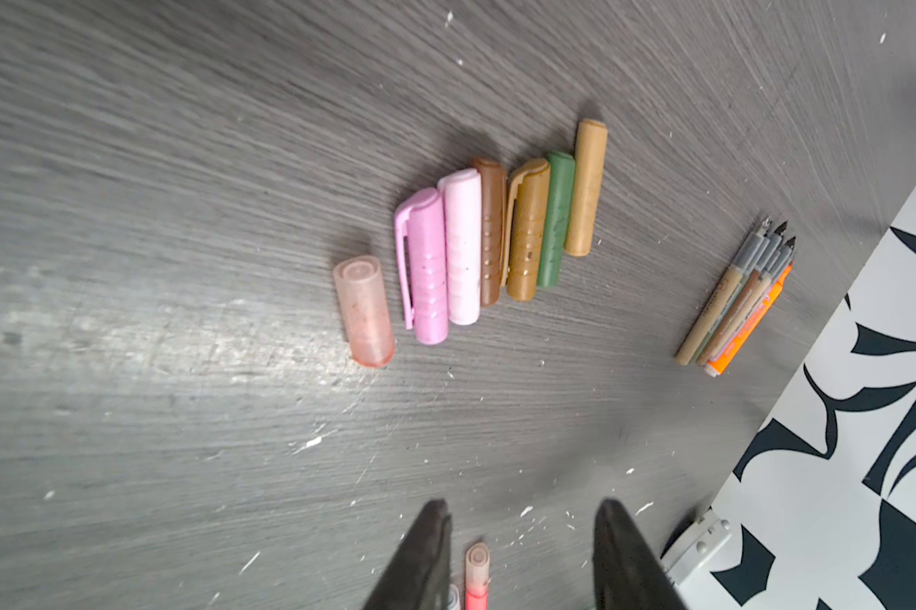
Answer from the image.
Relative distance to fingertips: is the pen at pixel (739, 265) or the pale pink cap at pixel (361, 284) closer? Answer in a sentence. Closer one's the pale pink cap.
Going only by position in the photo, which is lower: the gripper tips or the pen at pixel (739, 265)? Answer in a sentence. The gripper tips are lower in the photo.
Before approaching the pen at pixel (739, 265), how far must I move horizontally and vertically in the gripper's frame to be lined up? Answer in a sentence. It's 6.8 inches right and 2.6 inches down in the gripper's frame.
